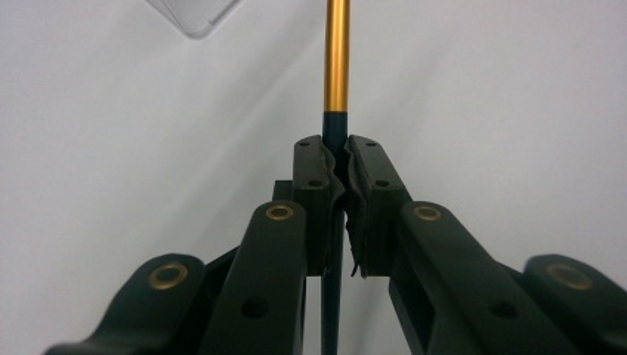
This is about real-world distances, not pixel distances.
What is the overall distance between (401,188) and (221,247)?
3.92 inches

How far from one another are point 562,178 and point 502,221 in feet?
0.115

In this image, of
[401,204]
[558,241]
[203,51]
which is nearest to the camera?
[401,204]

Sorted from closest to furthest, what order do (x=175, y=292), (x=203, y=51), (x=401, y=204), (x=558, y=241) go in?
(x=175, y=292) → (x=401, y=204) → (x=558, y=241) → (x=203, y=51)

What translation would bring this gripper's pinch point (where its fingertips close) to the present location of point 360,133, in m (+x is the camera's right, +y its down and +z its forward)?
(0.018, -0.016, 0.046)

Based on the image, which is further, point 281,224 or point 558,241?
point 558,241

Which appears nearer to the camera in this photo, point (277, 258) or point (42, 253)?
point (277, 258)

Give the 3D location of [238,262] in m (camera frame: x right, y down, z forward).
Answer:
(-0.014, 0.016, 0.060)

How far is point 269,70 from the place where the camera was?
0.528 ft

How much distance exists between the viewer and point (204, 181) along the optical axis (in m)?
0.154

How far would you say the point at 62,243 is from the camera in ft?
0.501

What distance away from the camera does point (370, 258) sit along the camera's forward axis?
0.276ft

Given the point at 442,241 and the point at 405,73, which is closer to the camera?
the point at 442,241

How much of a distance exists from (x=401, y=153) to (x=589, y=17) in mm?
116

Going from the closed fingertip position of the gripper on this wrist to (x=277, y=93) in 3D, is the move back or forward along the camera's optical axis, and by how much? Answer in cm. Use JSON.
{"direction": "forward", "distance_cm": 5.1}

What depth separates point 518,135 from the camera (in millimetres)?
150

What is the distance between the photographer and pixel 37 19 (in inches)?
6.77

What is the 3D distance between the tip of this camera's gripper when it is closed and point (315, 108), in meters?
0.057

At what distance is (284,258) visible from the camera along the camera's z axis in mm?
61

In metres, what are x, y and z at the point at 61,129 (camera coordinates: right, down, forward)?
(-0.128, -0.025, 0.162)

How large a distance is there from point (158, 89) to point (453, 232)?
0.506ft

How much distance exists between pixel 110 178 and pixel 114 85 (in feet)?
0.159

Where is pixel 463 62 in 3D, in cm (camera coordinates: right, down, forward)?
(7.4, -5.6, 15.7)

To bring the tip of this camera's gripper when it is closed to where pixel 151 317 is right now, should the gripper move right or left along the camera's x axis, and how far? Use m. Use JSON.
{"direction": "left", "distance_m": 0.030}

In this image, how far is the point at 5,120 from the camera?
6.45 inches

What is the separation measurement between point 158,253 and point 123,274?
0.019 meters

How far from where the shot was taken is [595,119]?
0.491 feet
